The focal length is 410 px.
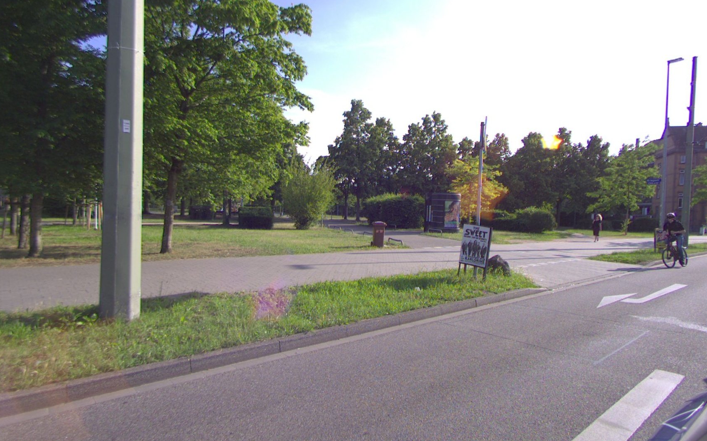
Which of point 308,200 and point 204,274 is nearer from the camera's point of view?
point 204,274

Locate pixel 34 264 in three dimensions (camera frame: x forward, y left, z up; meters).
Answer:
(8.24, 6.49, -0.85)

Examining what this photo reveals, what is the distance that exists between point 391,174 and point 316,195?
75.9 ft

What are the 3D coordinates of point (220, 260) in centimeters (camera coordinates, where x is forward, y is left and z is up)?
(975, 316, -92)

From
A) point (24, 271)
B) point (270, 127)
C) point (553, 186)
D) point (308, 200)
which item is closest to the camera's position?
point (24, 271)

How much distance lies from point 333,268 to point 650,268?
35.3 feet

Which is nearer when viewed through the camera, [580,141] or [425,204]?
[425,204]

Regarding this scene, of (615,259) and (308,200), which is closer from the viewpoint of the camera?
(615,259)

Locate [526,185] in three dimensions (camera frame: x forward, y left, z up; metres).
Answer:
(51.03, -21.14, 4.14)

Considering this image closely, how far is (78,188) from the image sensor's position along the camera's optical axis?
114 feet

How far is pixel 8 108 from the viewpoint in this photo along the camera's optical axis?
27.3 ft

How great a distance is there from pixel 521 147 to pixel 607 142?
1126cm

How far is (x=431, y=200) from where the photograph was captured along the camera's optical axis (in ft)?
93.5

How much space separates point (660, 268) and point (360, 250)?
9663 millimetres

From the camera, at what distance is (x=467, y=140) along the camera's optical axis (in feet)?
173

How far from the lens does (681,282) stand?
34.0 feet

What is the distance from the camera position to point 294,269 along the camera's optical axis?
907 cm

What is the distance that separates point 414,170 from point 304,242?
37.6 meters

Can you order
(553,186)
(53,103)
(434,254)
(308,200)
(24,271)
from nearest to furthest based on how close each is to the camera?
(24,271) < (53,103) < (434,254) < (308,200) < (553,186)

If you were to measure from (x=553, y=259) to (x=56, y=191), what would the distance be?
1422 cm

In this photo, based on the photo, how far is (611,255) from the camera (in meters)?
16.2

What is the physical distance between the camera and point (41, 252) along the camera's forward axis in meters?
10.1

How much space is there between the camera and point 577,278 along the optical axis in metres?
10.5
